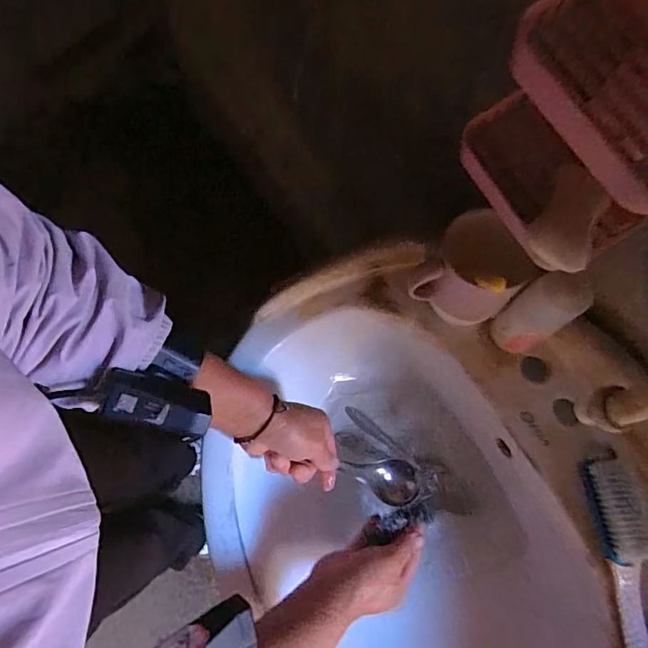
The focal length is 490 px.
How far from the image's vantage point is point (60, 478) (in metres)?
0.216

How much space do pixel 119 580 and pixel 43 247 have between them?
2.163 feet

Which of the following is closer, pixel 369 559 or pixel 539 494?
pixel 369 559

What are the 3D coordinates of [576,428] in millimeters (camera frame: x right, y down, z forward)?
(239, 99, 462)

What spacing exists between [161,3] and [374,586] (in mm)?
1134

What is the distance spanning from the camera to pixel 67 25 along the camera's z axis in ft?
3.557

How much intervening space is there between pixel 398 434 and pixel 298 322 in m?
0.186

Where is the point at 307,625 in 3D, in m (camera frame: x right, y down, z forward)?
(-0.013, 0.226, 0.366)

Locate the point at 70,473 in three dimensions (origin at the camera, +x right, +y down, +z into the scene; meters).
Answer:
(-0.117, 0.069, 0.226)

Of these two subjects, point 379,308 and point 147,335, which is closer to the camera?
point 147,335

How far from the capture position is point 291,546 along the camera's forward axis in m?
0.483

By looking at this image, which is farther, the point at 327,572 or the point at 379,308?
the point at 379,308

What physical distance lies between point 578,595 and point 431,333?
279 mm

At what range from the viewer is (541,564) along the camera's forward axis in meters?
0.483

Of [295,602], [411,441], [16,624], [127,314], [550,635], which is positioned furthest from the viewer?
[411,441]

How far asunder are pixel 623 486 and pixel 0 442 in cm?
45.9

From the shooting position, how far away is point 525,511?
0.511 meters

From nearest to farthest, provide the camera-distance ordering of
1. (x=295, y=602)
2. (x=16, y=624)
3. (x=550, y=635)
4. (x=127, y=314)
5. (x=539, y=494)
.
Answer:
1. (x=16, y=624)
2. (x=127, y=314)
3. (x=295, y=602)
4. (x=550, y=635)
5. (x=539, y=494)

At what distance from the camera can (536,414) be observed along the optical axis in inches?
18.14

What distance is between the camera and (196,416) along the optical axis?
0.340 meters

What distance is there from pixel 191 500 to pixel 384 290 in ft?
2.806

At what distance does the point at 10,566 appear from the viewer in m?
0.179

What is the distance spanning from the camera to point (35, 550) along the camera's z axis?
0.188 meters
